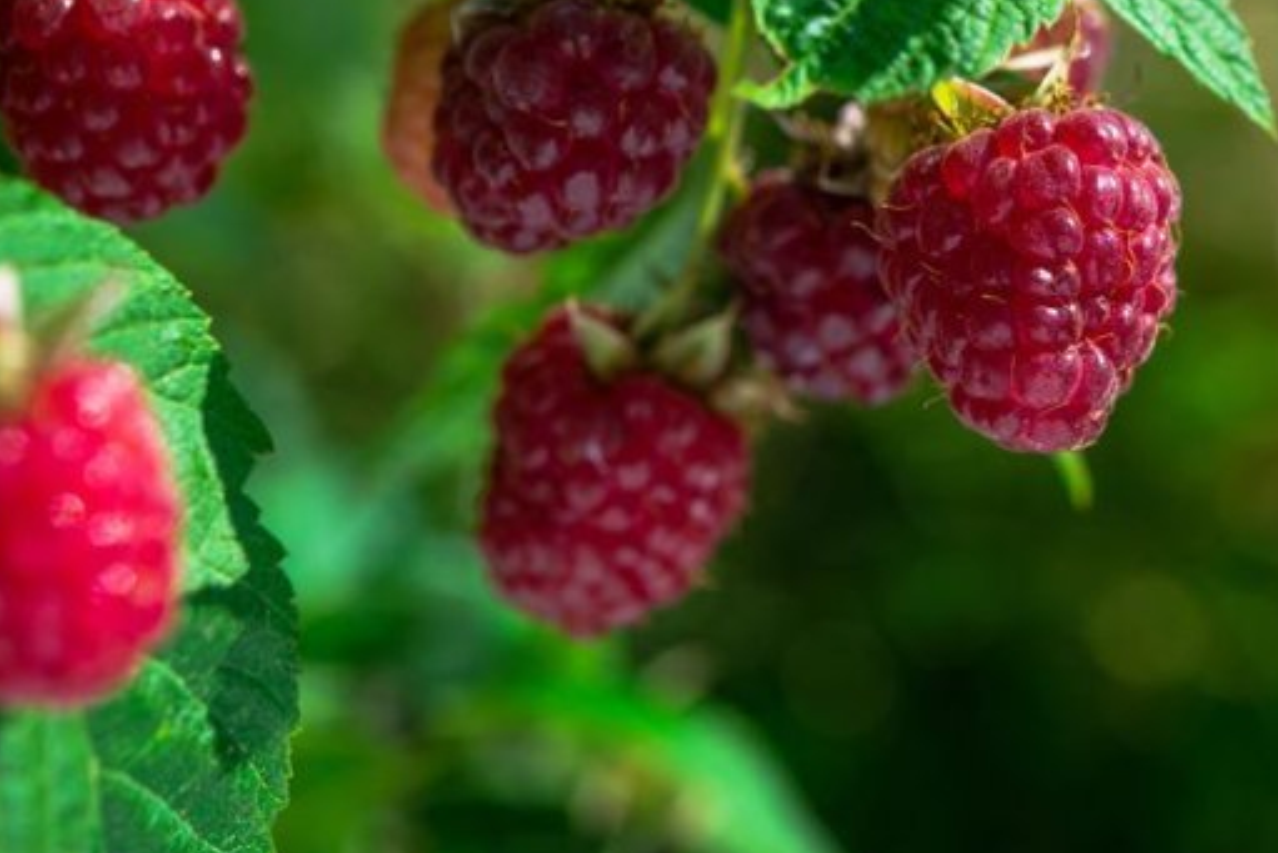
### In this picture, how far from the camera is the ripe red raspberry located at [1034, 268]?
approximately 0.227 metres

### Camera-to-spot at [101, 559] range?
approximately 0.183 metres

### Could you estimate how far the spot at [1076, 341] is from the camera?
approximately 0.227 metres

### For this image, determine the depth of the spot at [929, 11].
approximately 0.210 metres

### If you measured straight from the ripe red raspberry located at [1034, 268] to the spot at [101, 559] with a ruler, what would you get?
approximately 0.069 metres

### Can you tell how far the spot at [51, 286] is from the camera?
approximately 0.193 metres

